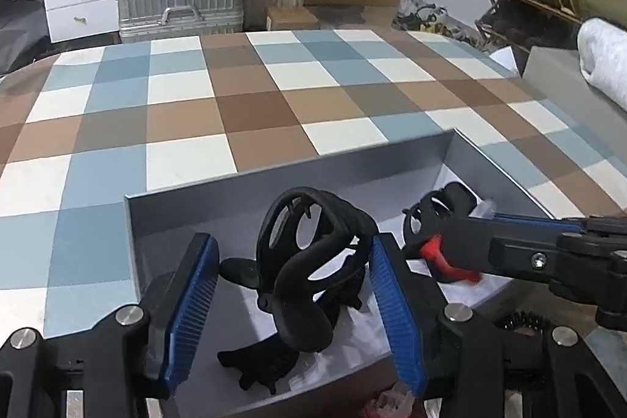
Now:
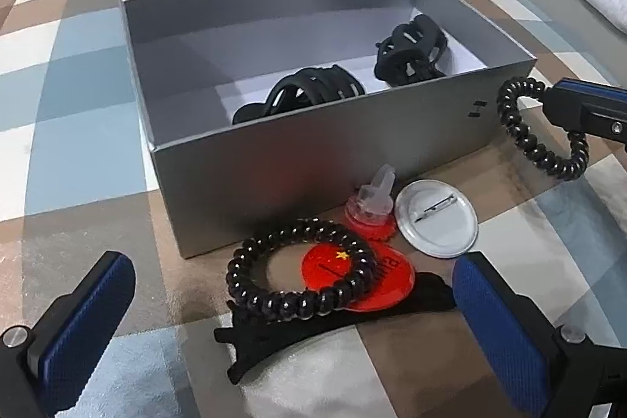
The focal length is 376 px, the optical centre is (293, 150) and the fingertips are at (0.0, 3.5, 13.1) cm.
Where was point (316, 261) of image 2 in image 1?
out of view
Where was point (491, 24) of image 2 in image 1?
[519, 175]
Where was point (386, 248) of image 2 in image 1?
out of view
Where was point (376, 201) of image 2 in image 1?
[394, 409]
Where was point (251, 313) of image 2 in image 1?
out of view
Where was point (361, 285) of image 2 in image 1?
out of view
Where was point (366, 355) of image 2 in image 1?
out of view
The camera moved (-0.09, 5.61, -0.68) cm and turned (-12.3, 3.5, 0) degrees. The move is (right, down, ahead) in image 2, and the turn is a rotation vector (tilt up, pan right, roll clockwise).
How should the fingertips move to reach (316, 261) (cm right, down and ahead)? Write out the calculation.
Same point in image 1: out of view, so can't triangulate
Depth ≈ 13.9 cm
Right of the camera ≈ 0.9 cm
Down from the camera ≈ 4.3 cm
From the fingertips = (right, down, depth) - fingertips = (0.9, 4.3, 13.9) - (0.0, 3.5, 13.1) = (0.9, 0.8, 0.8) cm
Would the fingertips close on that exact spot? maybe
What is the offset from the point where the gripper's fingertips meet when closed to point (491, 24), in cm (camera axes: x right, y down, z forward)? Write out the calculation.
Same point in image 1: (519, 175)
Lens distortion: too large to triangulate
Depth ≈ 17.9 cm
Right of the camera ≈ 11.0 cm
Down from the camera ≈ -7.0 cm
From the fingertips = (right, down, depth) - fingertips = (11.0, -7.0, 17.9) - (0.0, 3.5, 13.1) = (11.0, -10.5, 4.8) cm
Would the fingertips close on that exact spot? no
